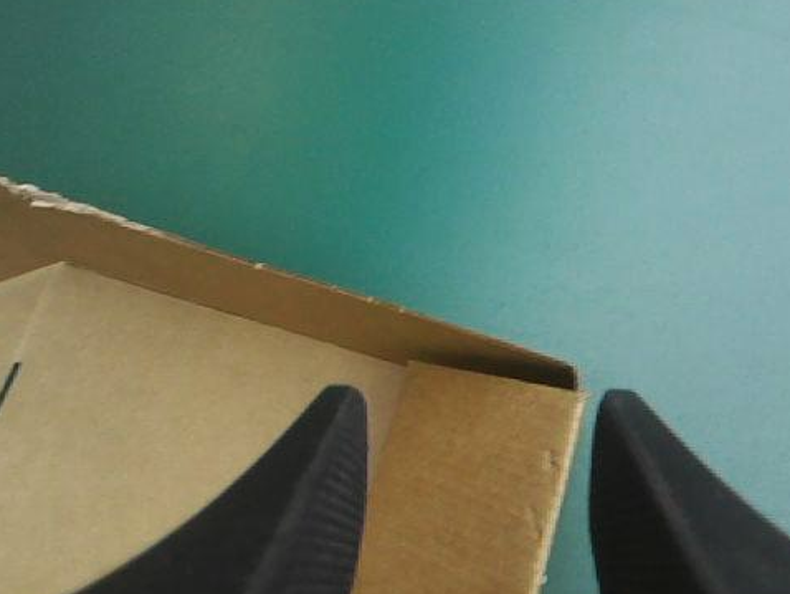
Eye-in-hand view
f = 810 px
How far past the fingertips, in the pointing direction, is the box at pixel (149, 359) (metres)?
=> I'd say 0.243 metres.
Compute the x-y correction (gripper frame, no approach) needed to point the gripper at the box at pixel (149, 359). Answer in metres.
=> It's 0.155 metres to the left and 0.124 metres down.
